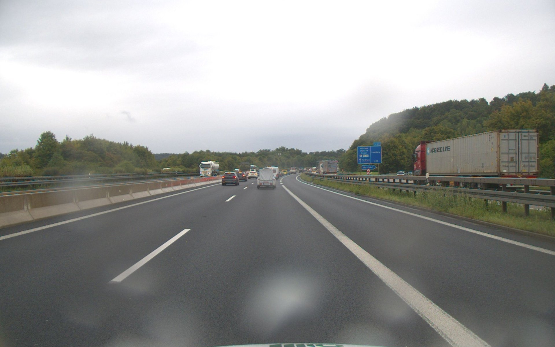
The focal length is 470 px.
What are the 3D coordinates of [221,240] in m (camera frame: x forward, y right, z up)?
(10.61, -1.37, -1.51)

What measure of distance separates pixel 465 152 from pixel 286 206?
17249mm

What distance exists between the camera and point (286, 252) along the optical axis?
29.7ft

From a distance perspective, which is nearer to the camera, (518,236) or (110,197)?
(518,236)

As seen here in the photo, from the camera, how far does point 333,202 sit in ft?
79.5

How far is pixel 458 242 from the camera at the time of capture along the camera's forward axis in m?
10.5

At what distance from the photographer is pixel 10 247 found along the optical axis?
9606 millimetres

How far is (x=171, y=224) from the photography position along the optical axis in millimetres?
13655

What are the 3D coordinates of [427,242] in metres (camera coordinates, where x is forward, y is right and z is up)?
(10.37, 3.23, -1.53)

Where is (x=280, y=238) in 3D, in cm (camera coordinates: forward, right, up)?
(1085, -3, -150)

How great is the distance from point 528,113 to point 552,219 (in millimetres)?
45602

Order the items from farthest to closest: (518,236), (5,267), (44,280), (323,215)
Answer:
(323,215) → (518,236) → (5,267) → (44,280)

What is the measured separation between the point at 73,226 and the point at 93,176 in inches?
2034

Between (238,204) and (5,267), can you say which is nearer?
(5,267)

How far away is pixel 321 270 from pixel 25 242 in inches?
261

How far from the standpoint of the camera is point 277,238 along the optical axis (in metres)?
10.9

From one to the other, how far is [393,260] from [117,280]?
15.0 feet

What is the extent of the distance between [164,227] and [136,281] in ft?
20.1

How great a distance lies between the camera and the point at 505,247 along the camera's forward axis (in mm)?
9807

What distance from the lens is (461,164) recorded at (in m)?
32.9

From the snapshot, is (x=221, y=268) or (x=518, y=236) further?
(x=518, y=236)

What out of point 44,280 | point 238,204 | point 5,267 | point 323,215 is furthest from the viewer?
point 238,204

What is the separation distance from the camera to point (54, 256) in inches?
335
